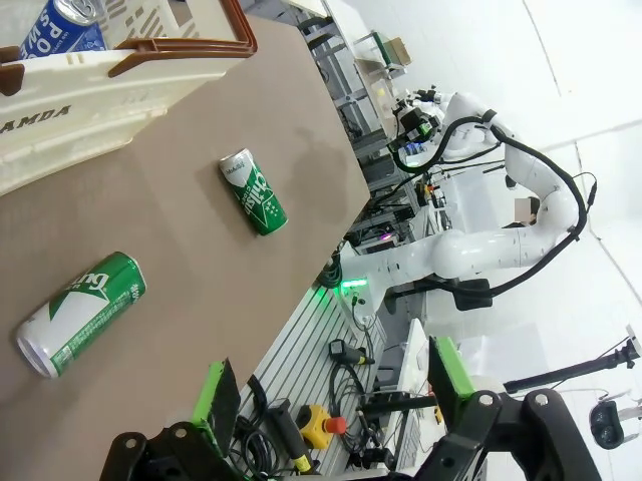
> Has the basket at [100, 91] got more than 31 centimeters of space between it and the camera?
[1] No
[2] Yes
[1]
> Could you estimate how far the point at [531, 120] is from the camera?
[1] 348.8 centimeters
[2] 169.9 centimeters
[1]
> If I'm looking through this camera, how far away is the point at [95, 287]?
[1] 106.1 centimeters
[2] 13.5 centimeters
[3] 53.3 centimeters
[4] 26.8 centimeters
[4]
